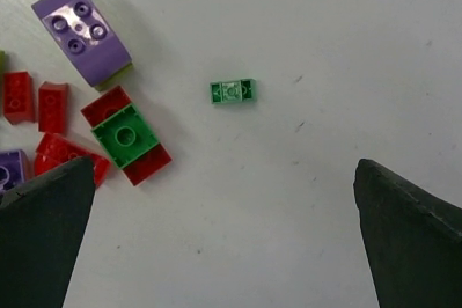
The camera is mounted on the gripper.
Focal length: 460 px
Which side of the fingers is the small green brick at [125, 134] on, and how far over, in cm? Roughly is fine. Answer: left: 7 centimeters
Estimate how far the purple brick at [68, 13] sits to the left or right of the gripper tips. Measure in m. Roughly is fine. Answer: left: 0.10 meters
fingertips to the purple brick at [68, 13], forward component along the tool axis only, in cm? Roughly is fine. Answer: 14 centimeters
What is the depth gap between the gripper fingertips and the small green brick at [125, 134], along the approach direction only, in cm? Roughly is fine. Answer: 10 centimeters
